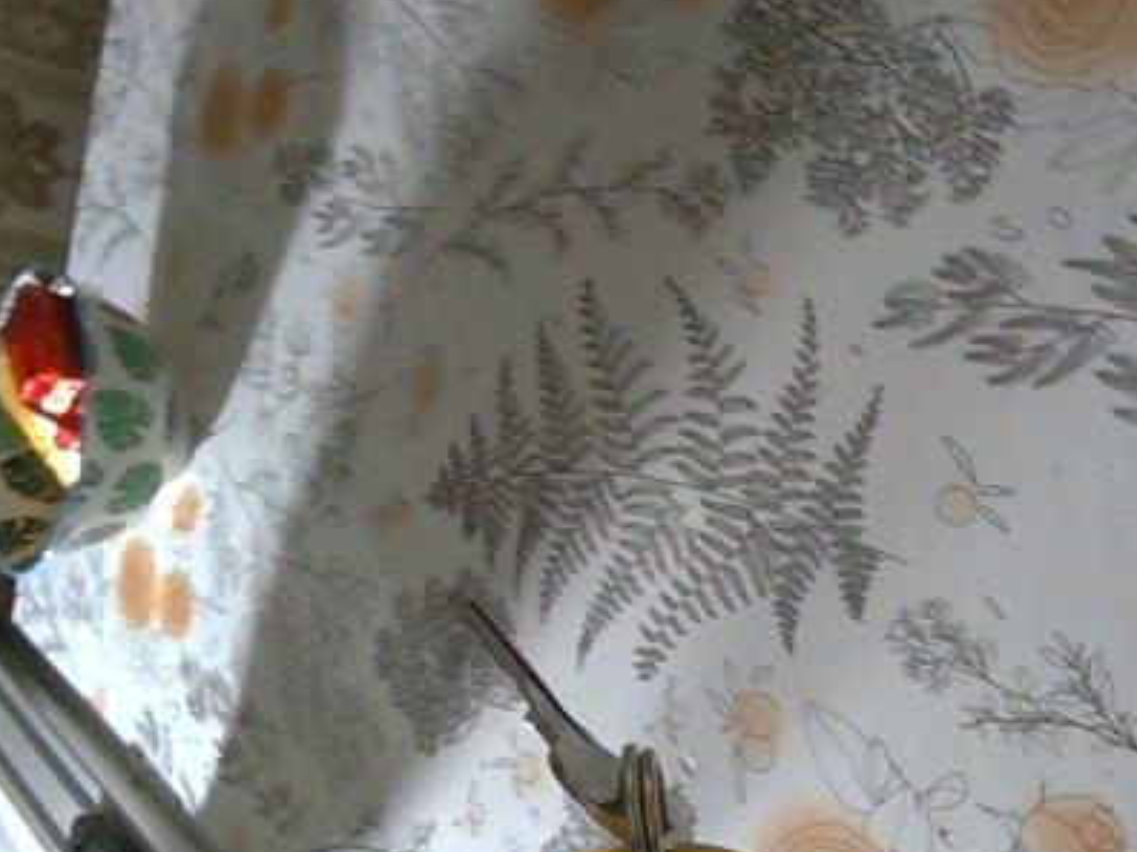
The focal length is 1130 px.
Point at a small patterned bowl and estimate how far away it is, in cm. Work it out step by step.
Position in the image: (44, 420)
Edges: (19, 275), (106, 536)
Span in pixels = √((106 - 19)² + (536 - 275)²) = 275 px
Physical span ≈ 11.1 cm
Depth = focal length × physical span / span in pixels = 1130 × 11.1 / 275 = 45.6 cm
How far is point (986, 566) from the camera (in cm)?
21.7
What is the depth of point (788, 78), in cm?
25.8
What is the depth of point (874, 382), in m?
0.237
